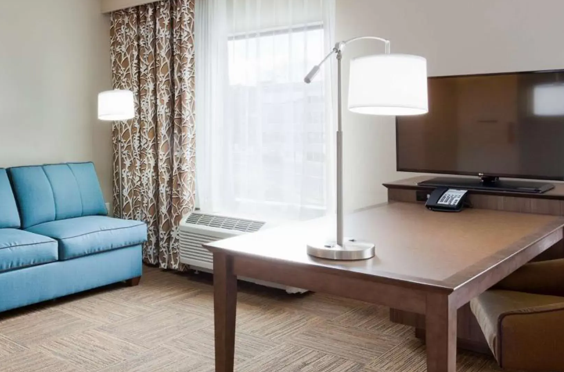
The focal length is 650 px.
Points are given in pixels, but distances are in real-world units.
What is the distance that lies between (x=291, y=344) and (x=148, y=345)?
813 millimetres

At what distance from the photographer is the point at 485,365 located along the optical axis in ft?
11.2

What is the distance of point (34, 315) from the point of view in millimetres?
4005

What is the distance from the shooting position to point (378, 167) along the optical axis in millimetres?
4366

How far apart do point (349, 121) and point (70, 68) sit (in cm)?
242

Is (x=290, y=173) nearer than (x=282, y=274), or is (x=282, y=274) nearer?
(x=282, y=274)

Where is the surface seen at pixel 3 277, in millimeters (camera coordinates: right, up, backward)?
(-1730, -563, -3799)

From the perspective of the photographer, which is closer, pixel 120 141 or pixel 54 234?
pixel 54 234

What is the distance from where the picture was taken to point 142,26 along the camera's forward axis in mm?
5320

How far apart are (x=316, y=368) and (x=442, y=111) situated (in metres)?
1.59

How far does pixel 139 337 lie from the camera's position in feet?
12.0

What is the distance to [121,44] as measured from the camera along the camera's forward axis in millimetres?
5473

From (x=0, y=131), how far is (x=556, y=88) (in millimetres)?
3740

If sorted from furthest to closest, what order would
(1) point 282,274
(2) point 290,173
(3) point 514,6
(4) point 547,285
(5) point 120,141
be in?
(5) point 120,141 → (2) point 290,173 → (3) point 514,6 → (4) point 547,285 → (1) point 282,274

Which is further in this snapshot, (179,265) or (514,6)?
(179,265)

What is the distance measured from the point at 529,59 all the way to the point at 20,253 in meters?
3.18

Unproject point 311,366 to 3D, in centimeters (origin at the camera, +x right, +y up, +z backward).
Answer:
(15, -93, -331)

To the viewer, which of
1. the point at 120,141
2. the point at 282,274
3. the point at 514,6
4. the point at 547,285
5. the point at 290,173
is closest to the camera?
the point at 282,274

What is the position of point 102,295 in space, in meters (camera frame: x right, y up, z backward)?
(-1.30, -0.79, -4.53)

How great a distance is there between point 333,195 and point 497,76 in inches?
49.8

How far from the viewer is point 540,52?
149 inches

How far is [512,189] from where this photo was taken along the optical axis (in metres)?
3.46

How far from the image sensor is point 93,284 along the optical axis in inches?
174
